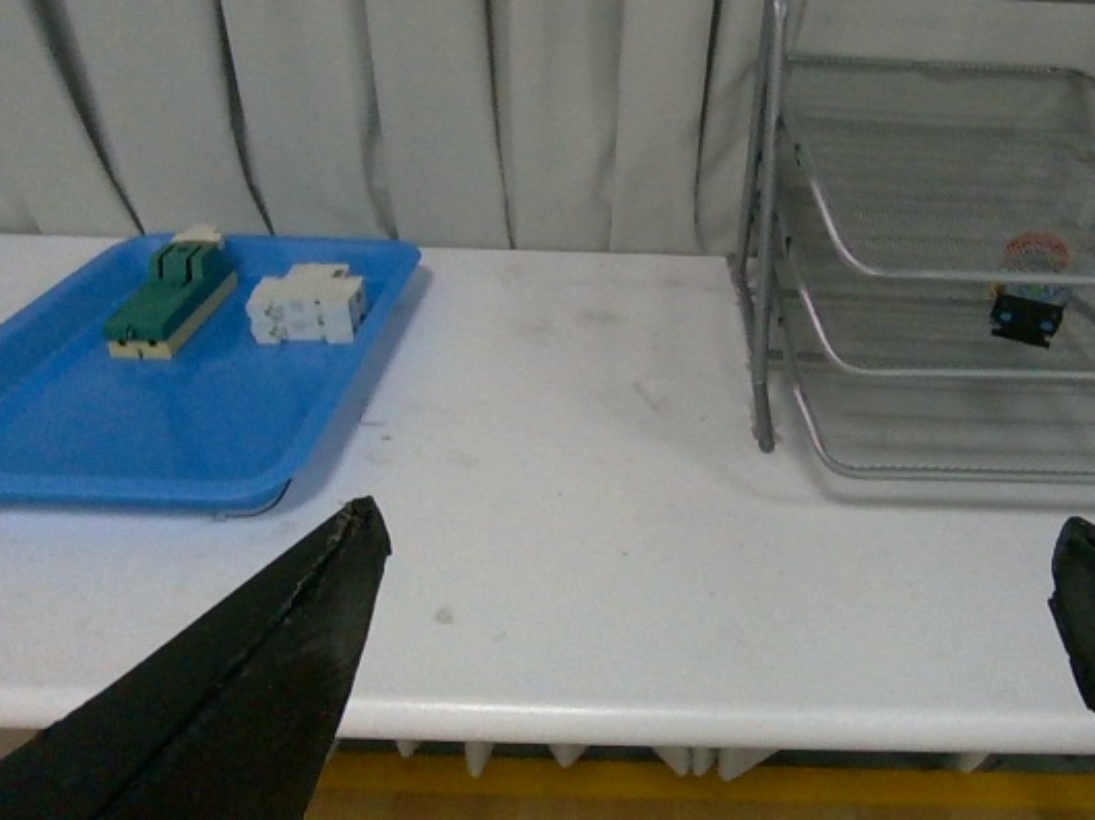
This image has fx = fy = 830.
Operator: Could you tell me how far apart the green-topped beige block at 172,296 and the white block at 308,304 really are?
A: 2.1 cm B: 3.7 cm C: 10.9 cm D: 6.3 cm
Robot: C
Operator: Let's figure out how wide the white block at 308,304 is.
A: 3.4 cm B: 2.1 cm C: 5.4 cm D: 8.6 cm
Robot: D
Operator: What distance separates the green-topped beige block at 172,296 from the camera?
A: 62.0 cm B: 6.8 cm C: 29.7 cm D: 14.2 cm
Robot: A
